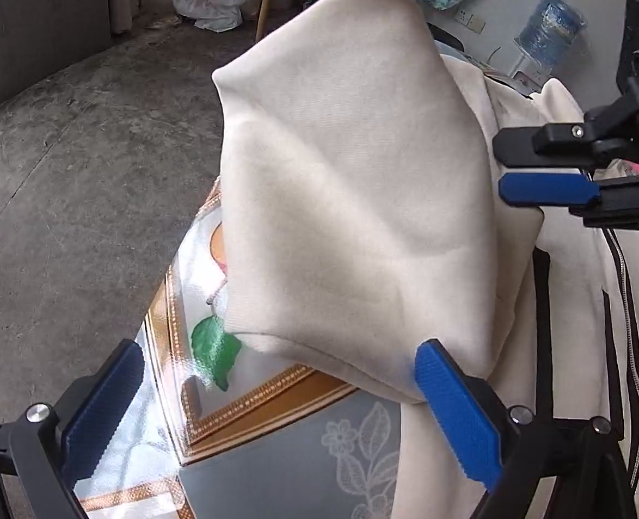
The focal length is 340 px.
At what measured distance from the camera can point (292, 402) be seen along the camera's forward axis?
11.8 centimetres

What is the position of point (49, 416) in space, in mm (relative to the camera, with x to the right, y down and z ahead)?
(-63, 39, 54)

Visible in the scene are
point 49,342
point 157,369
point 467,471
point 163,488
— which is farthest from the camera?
point 49,342

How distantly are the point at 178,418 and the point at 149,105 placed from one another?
0.93 meters

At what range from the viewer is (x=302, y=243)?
120 mm

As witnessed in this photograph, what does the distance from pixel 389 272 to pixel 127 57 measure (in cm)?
121.4

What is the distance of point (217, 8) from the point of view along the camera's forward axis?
3.314 feet

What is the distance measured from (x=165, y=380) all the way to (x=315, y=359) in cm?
6.9

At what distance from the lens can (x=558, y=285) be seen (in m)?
0.19

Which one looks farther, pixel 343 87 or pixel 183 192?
pixel 183 192

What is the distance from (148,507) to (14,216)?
785mm

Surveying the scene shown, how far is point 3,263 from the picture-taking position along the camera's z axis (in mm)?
474

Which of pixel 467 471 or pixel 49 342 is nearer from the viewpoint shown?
pixel 467 471

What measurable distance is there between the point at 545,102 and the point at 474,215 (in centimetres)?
38.5

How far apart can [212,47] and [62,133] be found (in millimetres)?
631

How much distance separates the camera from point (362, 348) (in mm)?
102

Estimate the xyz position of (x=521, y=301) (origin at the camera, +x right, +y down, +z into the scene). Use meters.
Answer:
(0.113, 0.023, 0.161)

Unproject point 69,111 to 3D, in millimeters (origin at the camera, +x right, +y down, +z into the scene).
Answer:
(-705, -432, 692)

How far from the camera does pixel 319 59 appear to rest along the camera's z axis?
100 millimetres

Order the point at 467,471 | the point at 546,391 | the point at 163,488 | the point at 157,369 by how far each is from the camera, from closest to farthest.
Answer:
the point at 467,471 → the point at 163,488 → the point at 157,369 → the point at 546,391

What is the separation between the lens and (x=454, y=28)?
138.5 cm

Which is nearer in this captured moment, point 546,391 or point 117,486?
point 117,486

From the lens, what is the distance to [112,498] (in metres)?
0.09
